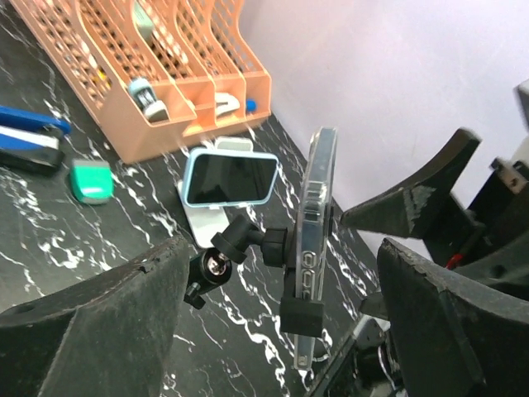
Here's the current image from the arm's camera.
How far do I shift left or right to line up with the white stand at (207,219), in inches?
About 5 in left, I think.
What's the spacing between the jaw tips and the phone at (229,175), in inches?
Approximately 13 in.
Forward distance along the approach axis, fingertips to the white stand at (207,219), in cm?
Approx. 24 cm.
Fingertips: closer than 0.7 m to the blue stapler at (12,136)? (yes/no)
Yes
